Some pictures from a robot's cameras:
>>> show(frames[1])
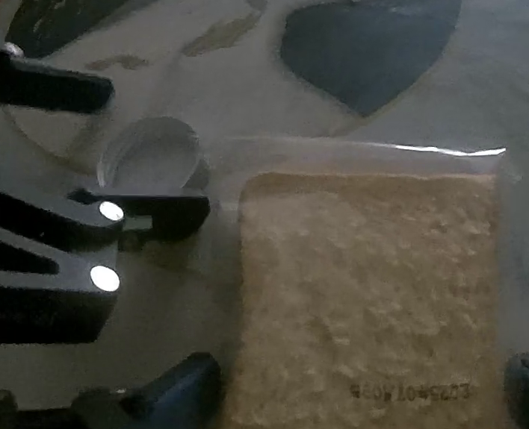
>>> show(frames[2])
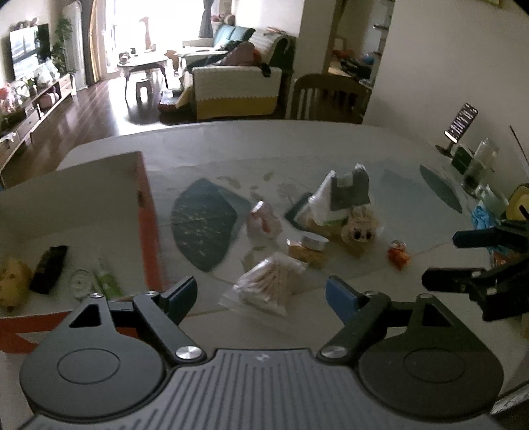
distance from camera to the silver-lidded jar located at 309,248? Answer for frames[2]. 0.322 metres.
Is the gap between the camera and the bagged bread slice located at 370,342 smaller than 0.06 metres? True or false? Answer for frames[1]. False.
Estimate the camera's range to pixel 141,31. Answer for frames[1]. 0.256 metres.
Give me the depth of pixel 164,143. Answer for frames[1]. 0.216 metres.
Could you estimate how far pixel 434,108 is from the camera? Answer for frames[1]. 0.207 metres.
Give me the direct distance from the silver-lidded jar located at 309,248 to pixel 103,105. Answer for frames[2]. 3.306 metres.
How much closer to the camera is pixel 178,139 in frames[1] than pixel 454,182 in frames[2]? 0.352 metres.
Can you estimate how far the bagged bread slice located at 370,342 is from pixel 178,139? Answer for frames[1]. 0.116 metres.
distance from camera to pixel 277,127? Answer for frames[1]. 0.213 metres.
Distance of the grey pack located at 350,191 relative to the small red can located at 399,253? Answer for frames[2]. 0.125 metres.
